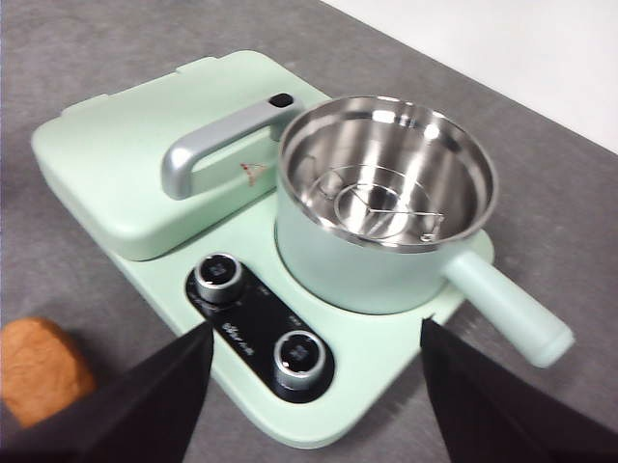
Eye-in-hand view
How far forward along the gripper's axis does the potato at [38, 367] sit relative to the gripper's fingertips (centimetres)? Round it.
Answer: 13 cm.
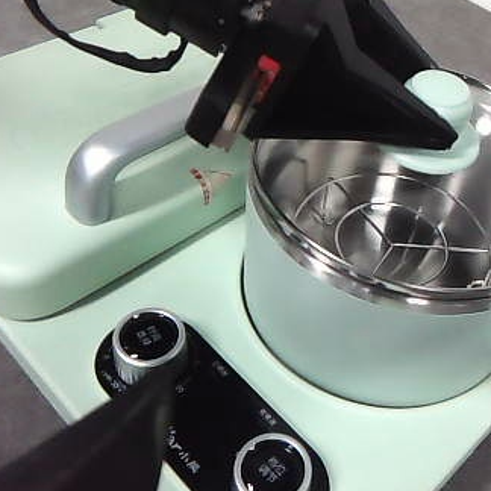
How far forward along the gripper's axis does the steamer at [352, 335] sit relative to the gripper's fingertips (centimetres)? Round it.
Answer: 15 cm.
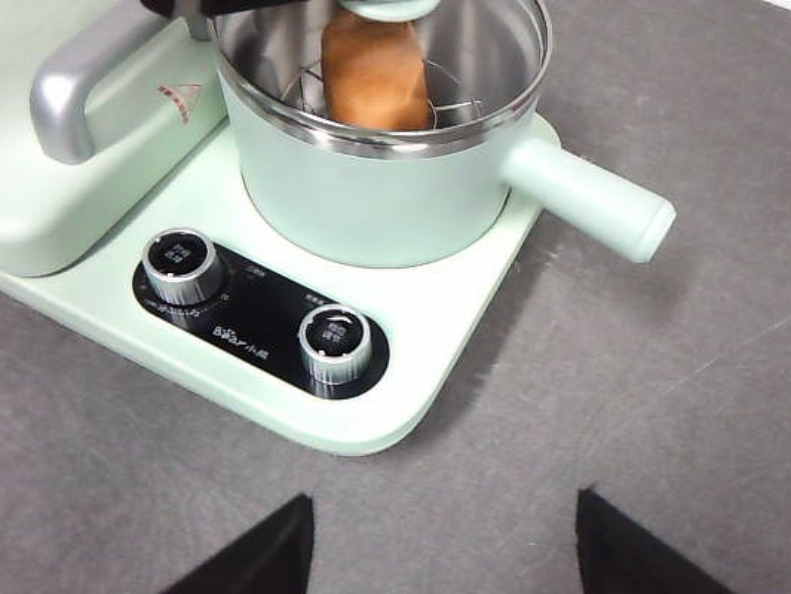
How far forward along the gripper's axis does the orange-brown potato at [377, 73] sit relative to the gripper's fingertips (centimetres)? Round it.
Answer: 23 cm.
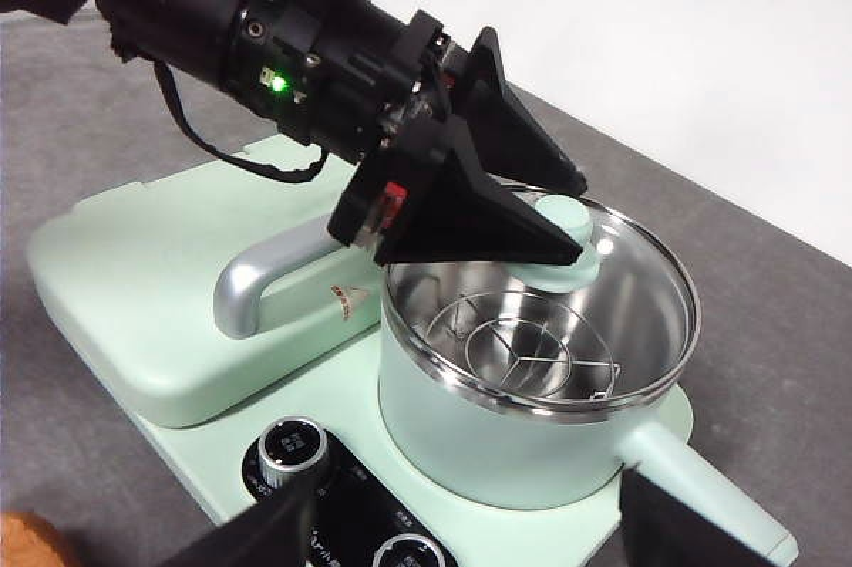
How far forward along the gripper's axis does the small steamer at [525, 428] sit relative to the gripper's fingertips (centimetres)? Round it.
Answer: 14 cm.
